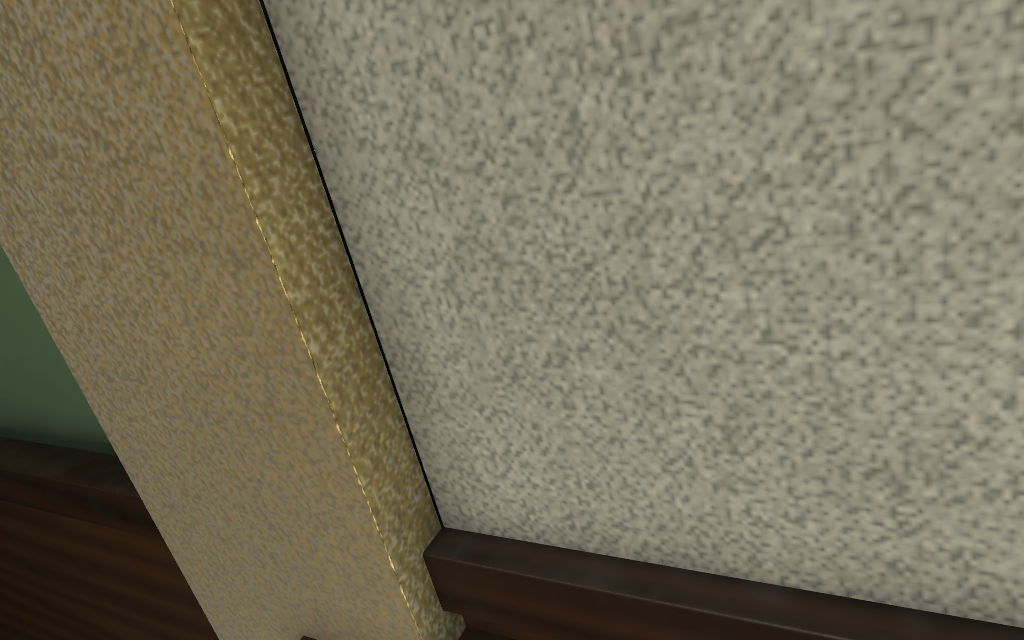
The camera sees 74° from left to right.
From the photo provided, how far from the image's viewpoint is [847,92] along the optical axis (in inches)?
9.16

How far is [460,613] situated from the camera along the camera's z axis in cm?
43.8

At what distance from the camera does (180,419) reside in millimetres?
435

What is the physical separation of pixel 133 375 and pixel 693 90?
380 mm

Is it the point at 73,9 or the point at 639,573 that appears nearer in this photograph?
the point at 73,9

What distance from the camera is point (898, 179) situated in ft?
0.780

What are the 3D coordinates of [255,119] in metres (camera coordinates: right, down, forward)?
(-0.120, -0.094, 0.319)

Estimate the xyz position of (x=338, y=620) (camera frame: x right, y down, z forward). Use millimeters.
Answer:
(-118, 205, 463)

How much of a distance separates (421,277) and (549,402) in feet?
0.308

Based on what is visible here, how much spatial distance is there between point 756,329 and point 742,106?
9.2cm

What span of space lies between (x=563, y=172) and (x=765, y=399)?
0.133 metres

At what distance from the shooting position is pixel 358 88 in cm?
32.1

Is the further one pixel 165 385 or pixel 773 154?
pixel 165 385

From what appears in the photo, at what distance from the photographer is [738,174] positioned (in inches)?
10.28

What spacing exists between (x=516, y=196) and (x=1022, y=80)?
0.185 meters

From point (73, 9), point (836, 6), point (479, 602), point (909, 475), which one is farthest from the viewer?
point (479, 602)

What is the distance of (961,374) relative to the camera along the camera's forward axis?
0.258m

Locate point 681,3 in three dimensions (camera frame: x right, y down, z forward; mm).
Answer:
(61, -113, 243)

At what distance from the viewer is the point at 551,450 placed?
37.1cm

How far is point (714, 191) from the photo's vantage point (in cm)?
26.8

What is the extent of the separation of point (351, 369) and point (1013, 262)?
11.79 inches

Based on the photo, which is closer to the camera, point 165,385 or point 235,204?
point 235,204

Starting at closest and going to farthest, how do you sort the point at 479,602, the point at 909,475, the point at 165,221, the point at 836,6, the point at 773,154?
the point at 836,6, the point at 773,154, the point at 909,475, the point at 165,221, the point at 479,602
